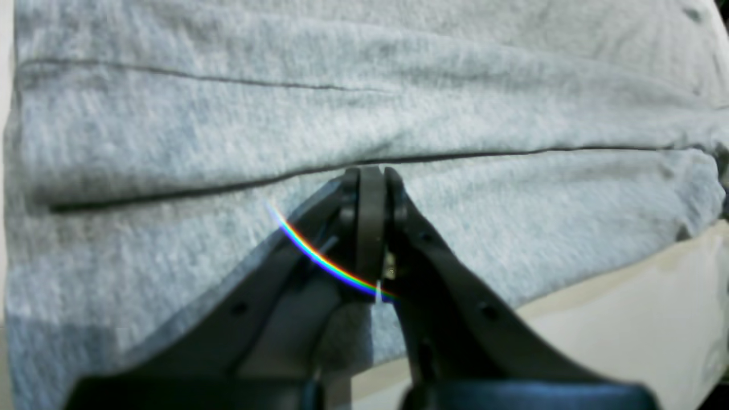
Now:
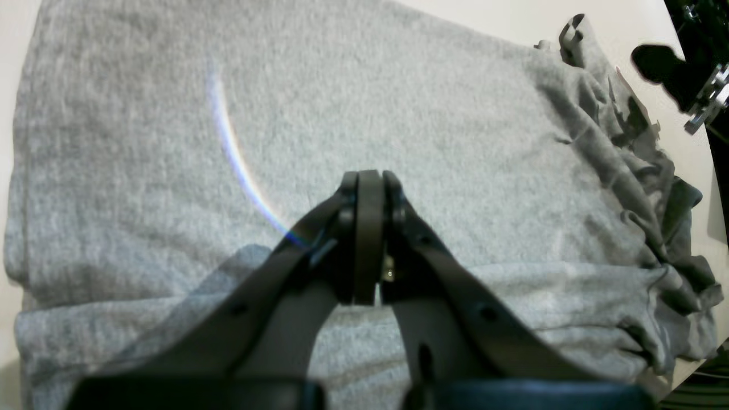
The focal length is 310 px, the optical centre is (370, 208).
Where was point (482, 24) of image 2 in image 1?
out of view
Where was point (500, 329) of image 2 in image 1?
on the gripper
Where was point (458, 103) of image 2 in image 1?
out of view
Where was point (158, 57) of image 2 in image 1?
out of view
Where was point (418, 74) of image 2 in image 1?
out of view
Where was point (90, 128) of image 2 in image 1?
out of view
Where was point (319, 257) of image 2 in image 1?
on the gripper
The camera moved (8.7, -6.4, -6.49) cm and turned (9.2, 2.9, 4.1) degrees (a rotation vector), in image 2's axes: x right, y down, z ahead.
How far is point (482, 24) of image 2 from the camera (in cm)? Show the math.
Same point in image 1: out of view, so can't triangulate
Depth ≈ 32.9 cm
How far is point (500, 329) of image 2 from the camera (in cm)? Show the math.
Same point in image 1: it moves with the camera, so can't triangulate
Depth ≈ 5.9 cm
